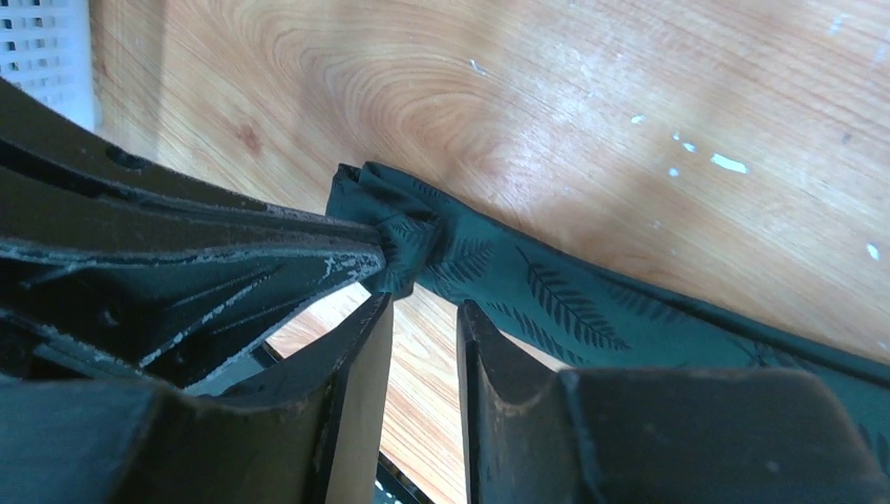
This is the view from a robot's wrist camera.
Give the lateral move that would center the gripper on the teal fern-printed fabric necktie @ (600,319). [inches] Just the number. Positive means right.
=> 2.2
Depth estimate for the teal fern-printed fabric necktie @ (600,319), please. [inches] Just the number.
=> 5.5
